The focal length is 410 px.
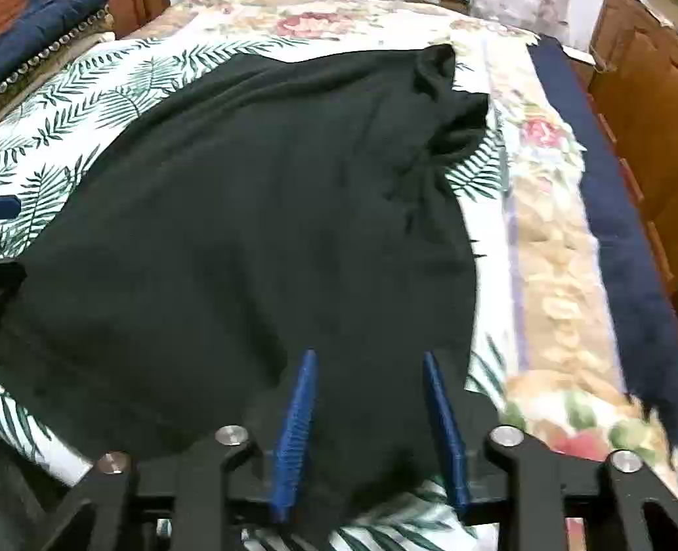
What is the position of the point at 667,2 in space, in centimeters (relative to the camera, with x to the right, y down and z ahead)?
(131.1, -110.0, 94.2)

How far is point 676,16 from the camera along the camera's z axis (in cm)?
91.8

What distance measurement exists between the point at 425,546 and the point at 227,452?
0.113m

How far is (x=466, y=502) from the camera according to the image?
6.3 cm

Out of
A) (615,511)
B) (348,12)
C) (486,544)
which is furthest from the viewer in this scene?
(348,12)

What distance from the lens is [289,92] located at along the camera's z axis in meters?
0.273

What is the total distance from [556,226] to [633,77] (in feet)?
4.313

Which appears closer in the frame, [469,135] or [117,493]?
[117,493]

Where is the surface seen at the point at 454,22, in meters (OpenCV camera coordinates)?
(0.413, -0.934, 1.244)

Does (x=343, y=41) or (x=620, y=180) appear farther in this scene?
(x=343, y=41)

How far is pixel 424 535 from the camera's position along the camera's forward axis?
138mm

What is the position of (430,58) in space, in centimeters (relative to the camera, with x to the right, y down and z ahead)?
(6.8, -16.5, 27.2)

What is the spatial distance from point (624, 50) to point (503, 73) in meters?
1.004

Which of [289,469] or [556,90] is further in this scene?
[556,90]

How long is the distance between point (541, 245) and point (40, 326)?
0.649 meters

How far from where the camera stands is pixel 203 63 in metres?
0.418

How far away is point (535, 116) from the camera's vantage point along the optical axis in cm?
85.2

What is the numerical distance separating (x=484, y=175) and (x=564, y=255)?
423 millimetres

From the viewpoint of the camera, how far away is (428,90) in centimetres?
26.8

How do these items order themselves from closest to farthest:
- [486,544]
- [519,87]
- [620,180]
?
[486,544], [620,180], [519,87]

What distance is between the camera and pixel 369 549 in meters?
0.136

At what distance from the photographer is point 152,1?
1.273 m

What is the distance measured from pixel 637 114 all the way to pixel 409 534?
1775mm
